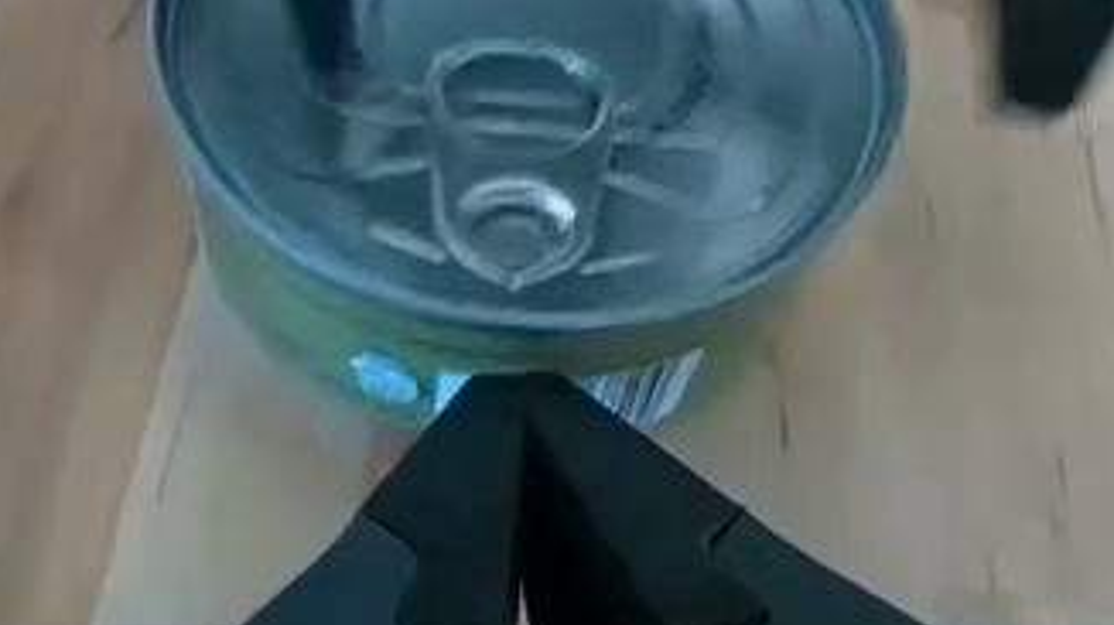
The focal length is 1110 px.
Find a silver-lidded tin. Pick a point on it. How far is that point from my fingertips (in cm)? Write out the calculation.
Where the fingertips would meet: at (527, 428), depth ≈ 11.0 cm
Silver-lidded tin: at (596, 155), depth ≈ 11.7 cm
Forward = object depth - fingertip depth = 11.7 - 11.0 = 0.7 cm
Right of the fingertips ≈ 0.8 cm
Down from the fingertips ≈ -2.7 cm
Distance = sqrt(forward^2 + right^2 + down^2) = sqrt(0.7^2 + 0.8^2 + (-2.7)^2) = 2.9 cm
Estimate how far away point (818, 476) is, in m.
0.130
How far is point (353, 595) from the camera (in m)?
0.063
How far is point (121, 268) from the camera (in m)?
0.143
